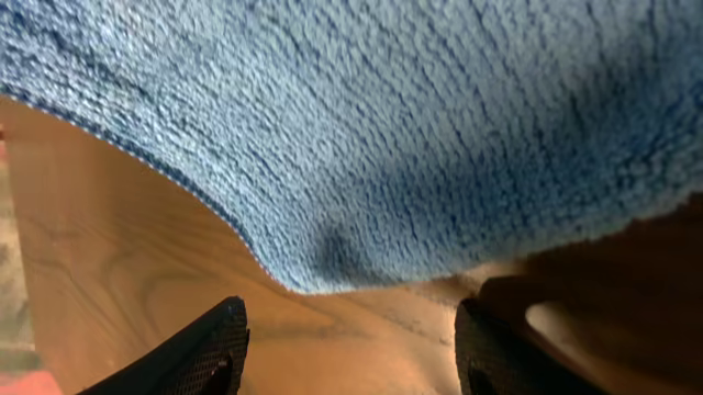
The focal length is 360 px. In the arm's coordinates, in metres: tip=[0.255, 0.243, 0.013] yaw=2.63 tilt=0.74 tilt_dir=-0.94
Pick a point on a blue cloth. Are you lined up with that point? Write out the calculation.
Blue cloth: pixel (415, 138)
Going straight down, the gripper lands at: (396, 297)
Gap right in the picture: about 0.011 m
Gap up in the picture: about 0.050 m
Picture right, in the arm's axes = (cos(yaw), sin(yaw)) = (cos(2.63), sin(2.63)) = (-0.872, 0.490)
Picture up, in the arm's axes = (-sin(yaw), cos(yaw)) = (-0.490, -0.872)
Move = gap right * picture right + gap up * picture up = 0.011 * (-0.872, 0.490) + 0.050 * (-0.490, -0.872) = (-0.034, -0.038) m
Goal = tip + move = (0.255, 0.243) + (-0.034, -0.038) = (0.221, 0.205) m
Distance to move = sqrt((-0.034)^2 + (-0.038)^2) = 0.051 m
Lined up (within 0.02 m)? 0.051 >= 0.02, so no
